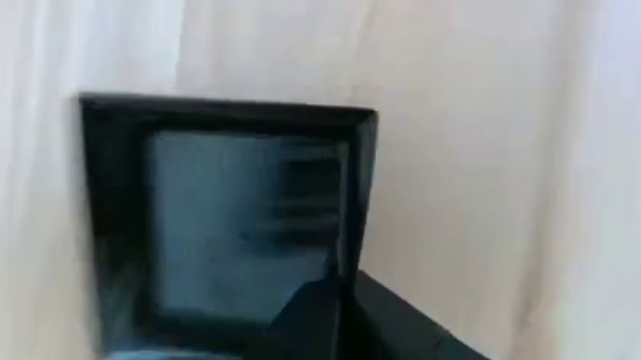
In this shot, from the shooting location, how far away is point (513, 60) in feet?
0.43

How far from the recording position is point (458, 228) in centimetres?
13.2

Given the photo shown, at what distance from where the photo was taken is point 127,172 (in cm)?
11.6

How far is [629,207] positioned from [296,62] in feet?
0.31

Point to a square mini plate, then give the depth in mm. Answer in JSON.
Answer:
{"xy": [226, 217], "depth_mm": 117}

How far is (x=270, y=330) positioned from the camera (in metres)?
0.08

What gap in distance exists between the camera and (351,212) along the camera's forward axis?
0.12 m

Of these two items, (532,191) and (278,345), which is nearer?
(278,345)

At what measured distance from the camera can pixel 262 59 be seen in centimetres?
12.4

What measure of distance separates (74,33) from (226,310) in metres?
0.07

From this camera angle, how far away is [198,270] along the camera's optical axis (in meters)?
0.12

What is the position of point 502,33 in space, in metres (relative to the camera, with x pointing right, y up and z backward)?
(0.045, 0.036, -0.132)

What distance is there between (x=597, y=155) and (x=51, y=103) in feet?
0.45

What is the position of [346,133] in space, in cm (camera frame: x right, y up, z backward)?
(0.6, 1.0, -11.7)

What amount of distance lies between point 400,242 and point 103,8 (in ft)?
0.30

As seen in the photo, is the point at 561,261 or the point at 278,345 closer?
the point at 278,345

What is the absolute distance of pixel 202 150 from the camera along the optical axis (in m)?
0.12
